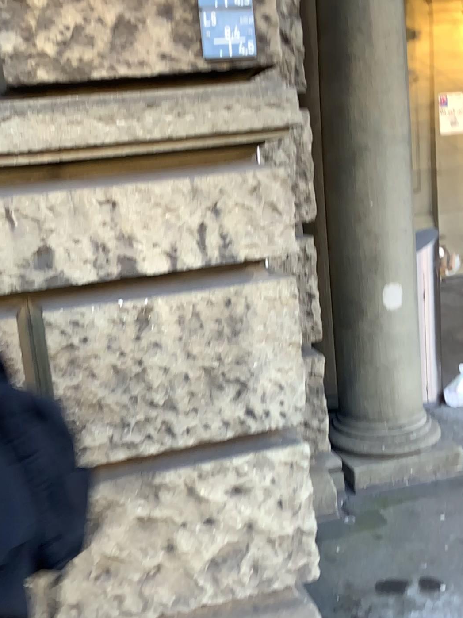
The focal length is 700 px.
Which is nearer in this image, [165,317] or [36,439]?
[36,439]

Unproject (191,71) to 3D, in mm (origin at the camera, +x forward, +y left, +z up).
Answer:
(1813, 103, 615)

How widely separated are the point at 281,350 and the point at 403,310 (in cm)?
154

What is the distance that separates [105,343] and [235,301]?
376 millimetres

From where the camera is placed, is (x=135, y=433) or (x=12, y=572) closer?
(x=12, y=572)

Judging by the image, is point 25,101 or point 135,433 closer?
point 25,101

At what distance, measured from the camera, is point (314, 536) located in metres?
2.94

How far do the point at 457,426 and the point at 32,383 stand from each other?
312cm

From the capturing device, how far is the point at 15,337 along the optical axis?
4.38ft

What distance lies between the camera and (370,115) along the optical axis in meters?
3.13

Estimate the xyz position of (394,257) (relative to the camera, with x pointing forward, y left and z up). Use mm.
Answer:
(3248, -748, 237)

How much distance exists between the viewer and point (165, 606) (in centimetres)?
210

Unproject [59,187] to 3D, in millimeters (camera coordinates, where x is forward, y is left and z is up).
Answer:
(1783, 441, 309)

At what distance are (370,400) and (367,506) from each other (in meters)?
0.51

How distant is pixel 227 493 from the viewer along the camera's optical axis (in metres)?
2.06

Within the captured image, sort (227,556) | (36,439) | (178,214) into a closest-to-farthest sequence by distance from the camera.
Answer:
(36,439), (178,214), (227,556)

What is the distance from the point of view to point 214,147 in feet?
6.33

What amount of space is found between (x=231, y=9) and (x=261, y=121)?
0.29 meters

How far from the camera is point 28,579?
1.44 m

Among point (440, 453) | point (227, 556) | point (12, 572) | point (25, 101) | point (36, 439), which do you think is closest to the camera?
point (12, 572)

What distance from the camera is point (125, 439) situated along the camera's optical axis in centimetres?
194

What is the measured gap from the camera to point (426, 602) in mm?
2469

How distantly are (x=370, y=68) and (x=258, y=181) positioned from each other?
4.89 feet
